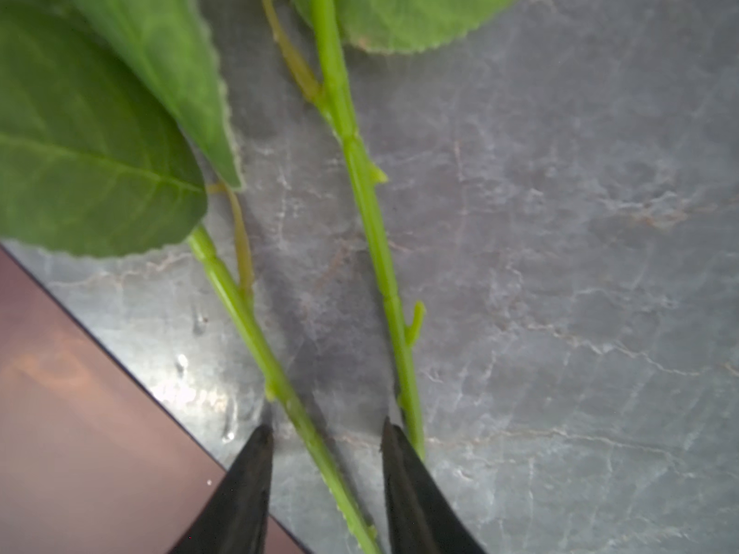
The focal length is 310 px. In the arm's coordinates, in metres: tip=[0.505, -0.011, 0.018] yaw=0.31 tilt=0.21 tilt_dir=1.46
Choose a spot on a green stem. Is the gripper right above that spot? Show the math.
Green stem: at (279, 388)
Spot straight below the gripper: (321, 439)
Gap right in the picture ≈ -0.012 m
Gap up in the picture ≈ 0.019 m
Picture right, in the arm's axes = (cos(yaw), sin(yaw)) = (cos(0.31), sin(0.31)) = (0.952, 0.305)
Picture up, in the arm's axes = (-sin(yaw), cos(yaw)) = (-0.305, 0.952)
Move = gap right · picture right + gap up · picture up = -0.012 · (0.952, 0.305) + 0.019 · (-0.305, 0.952) = (-0.017, 0.014) m
Goal = tip + move = (0.505, -0.011) + (-0.017, 0.014) = (0.488, 0.003) m
Length of the move = √((-0.017)² + 0.014²) = 0.022 m
Lined up (within 0.02 m)? 0.022 ≥ 0.02, so no
